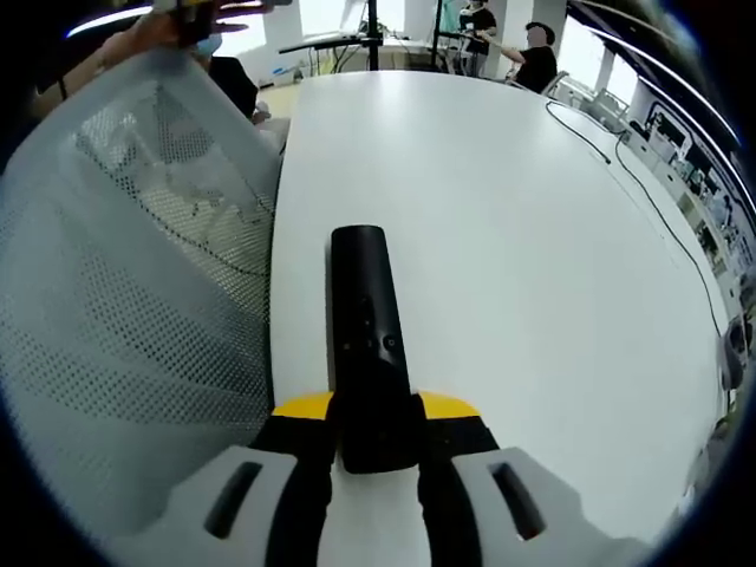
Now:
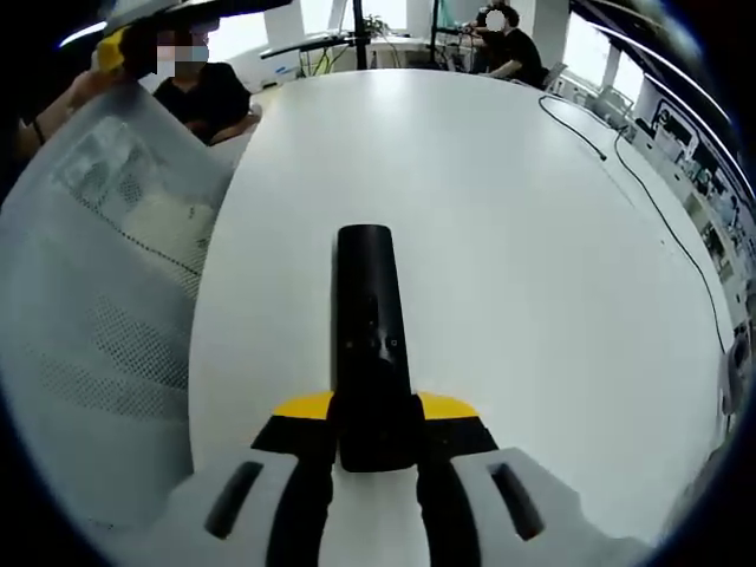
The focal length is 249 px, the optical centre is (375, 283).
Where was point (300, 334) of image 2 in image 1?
[406, 307]
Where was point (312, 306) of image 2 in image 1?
[412, 280]
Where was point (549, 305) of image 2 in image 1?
[590, 281]
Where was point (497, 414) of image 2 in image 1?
[571, 365]
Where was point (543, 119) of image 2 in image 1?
[549, 124]
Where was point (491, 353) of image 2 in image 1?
[560, 317]
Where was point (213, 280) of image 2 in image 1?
[286, 258]
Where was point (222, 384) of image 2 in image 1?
[318, 368]
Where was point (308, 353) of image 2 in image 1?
[419, 325]
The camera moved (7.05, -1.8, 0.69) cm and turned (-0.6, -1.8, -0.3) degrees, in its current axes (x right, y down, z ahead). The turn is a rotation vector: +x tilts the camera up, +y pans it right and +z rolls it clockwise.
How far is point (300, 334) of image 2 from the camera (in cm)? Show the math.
Same point in image 1: (406, 307)
Lens distortion: small
Without the rotation = (406, 307) rotated by (0.6, 1.8, 0.3) degrees = (414, 305)
Shift in x = 414 - 300 = 114 px
Pixels from centre = 414 - 375 = 39 px
Depth = (focal length × move right - pixels from centre × move ahead) / shift = (249 × 7.05 - 39 × 0.69) / 114 = (1755.45 - 26.91) / 114 = 1728.54 / 114 = 15.2 cm
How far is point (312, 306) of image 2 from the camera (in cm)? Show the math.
Same point in image 1: (412, 280)
Lens distortion: small
Without the rotation = (412, 280) rotated by (0.6, 1.8, 0.3) degrees = (420, 278)
Shift in x = 420 - 312 = 108 px
Pixels from centre = 420 - 375 = 45 px
Depth = (focal length × move right - pixels from centre × move ahead) / shift = (249 × 7.05 - 45 × 0.69) / 108 = (1755.45 - 31.05) / 108 = 1724.4 / 108 = 16.0 cm
